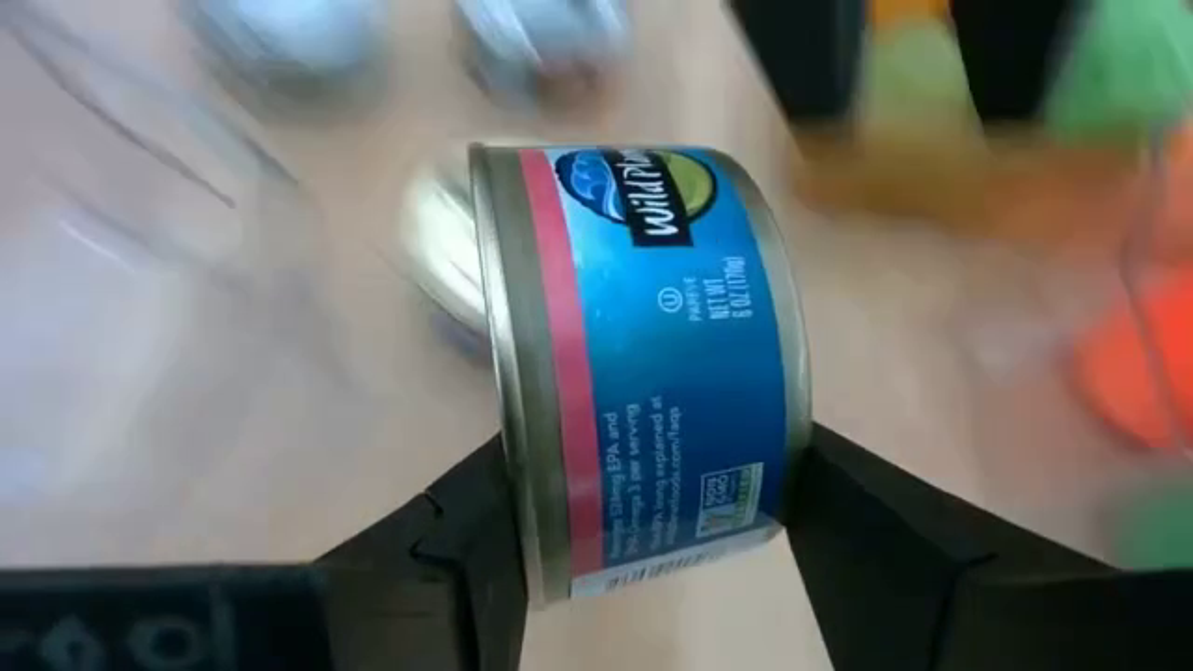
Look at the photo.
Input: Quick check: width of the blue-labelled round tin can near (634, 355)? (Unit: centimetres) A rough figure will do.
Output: 4 cm
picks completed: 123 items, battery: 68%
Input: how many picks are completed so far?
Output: 123 items have been picked so far.
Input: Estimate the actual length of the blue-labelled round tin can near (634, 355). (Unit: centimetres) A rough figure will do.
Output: 6 cm
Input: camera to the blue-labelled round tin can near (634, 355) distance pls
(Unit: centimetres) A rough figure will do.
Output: 7 cm
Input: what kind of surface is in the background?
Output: A pale, beige-looking surface, blurred
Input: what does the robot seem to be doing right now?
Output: Picking up or moving an item
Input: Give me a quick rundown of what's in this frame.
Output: A black gripper is holding a round metal can with a blue label and a pink stripe, tilted on its side. Behind it is a pale surface with blurry shiny metallic objects toward the top. On the right there are out-of-focus orange, green and red items.
